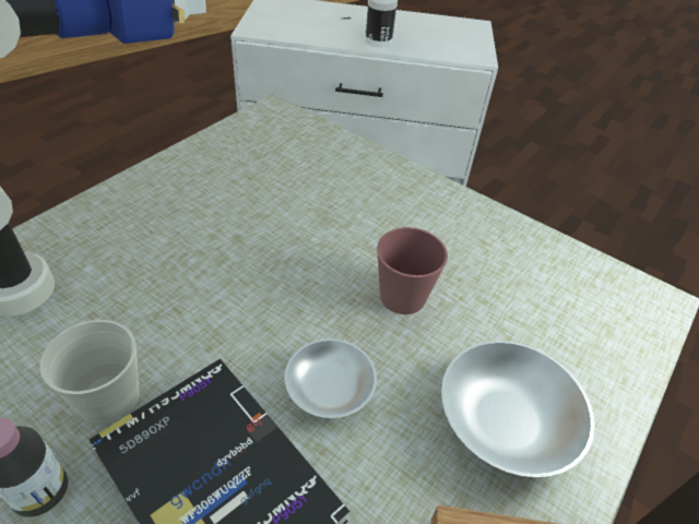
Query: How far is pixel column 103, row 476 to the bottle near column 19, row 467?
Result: 0.096 metres
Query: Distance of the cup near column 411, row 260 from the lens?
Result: 0.728 metres
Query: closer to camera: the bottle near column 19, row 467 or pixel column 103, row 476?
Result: The bottle near column 19, row 467
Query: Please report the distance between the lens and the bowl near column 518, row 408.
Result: 0.621 metres
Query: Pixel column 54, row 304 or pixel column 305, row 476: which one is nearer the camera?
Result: Pixel column 305, row 476
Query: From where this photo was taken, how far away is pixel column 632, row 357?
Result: 0.687 metres
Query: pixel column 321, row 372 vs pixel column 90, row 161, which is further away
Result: Pixel column 90, row 161
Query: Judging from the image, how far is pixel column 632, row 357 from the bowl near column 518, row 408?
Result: 0.184 metres
